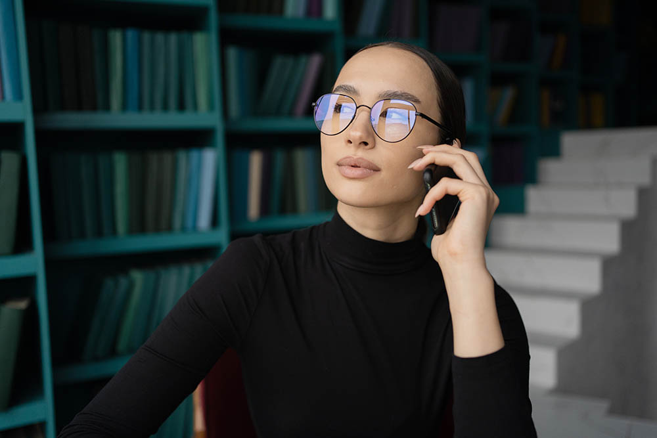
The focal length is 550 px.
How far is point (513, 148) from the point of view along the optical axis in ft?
13.2

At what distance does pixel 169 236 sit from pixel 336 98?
143cm

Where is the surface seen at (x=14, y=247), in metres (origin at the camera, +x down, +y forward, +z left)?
(0.10, 1.92, 1.10)

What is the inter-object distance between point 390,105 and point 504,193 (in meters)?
3.22

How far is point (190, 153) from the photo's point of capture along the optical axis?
7.36 feet

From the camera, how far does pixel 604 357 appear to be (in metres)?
3.13

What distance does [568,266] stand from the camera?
3215mm

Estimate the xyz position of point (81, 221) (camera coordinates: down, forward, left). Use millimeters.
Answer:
(10, 2084, 938)

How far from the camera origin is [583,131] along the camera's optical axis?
14.2 ft

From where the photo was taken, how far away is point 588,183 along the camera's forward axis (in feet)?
12.7

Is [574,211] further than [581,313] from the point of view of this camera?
Yes

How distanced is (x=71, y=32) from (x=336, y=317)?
161 centimetres

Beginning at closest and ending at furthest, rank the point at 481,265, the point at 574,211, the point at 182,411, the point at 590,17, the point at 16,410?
the point at 481,265
the point at 16,410
the point at 182,411
the point at 574,211
the point at 590,17

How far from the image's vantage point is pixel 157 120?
2.17 metres

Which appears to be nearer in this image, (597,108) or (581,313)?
(581,313)

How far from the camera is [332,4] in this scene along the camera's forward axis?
102 inches

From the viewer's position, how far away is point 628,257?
3389 mm

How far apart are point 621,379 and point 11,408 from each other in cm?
321

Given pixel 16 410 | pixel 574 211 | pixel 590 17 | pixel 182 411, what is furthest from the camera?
pixel 590 17

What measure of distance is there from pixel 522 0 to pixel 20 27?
10.8 feet

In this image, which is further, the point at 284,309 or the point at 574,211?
the point at 574,211

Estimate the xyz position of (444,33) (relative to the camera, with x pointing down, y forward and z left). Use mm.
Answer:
(-1171, 3465, -733)

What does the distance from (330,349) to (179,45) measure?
1628 millimetres
